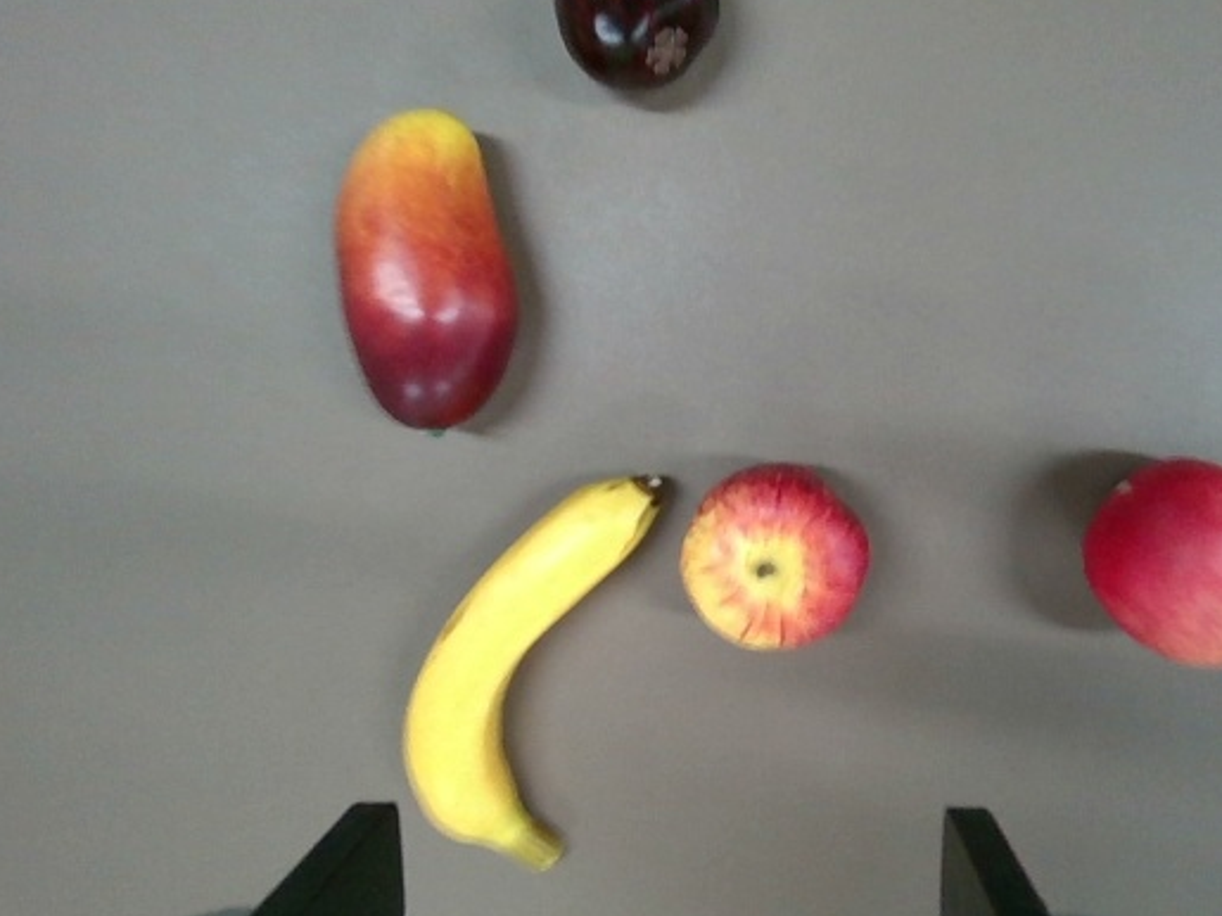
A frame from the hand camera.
1. Check whether the apple at (777,546) measures more than 5 cm from side to side. (Y/N)
Y
2. how far is it the banana at (461,772) to the apple at (777,546)
Measure in centimeters. A rough figure will do.
18 cm
3. Can you see whether the apple at (777,546) or the banana at (461,772) is farther from the camera?
The banana
